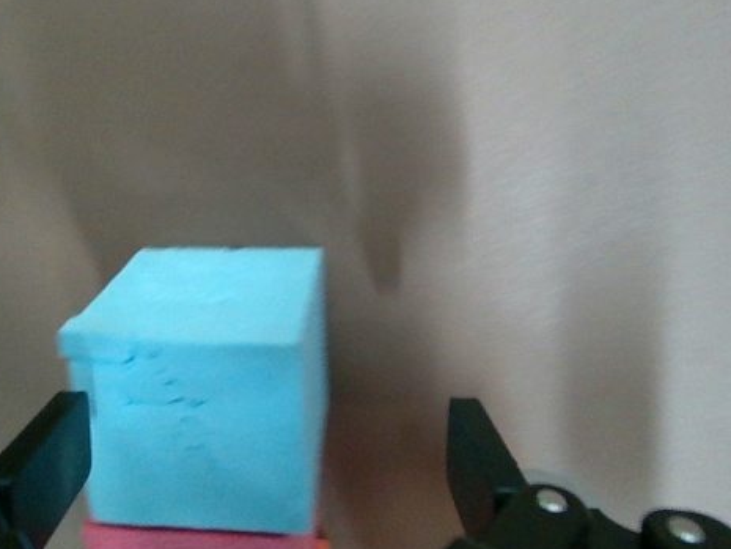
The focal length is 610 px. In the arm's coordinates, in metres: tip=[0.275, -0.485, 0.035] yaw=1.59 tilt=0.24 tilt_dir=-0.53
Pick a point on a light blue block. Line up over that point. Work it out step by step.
Light blue block: pixel (202, 389)
Where the gripper would land: (270, 429)
Error right in the image ≈ -0.013 m
Error up in the image ≈ 0.021 m
Image right, in the arm's axes = (cos(yaw), sin(yaw)) = (cos(1.59), sin(1.59)) = (-0.019, 1.000)
Image up, in the arm's axes = (-sin(yaw), cos(yaw)) = (-1.000, -0.019)
Move = error right × image right + error up × image up = -0.013 × (-0.019, 1.000) + 0.021 × (-1.000, -0.019) = (-0.021, -0.013) m
New position = tip + move = (0.275, -0.485) + (-0.021, -0.013) = (0.254, -0.498) m
Distance to move = √((-0.021)² + (-0.013)²) = 0.025 m
Lined up already (within 0.02 m)? 0.025 ≥ 0.02, so no
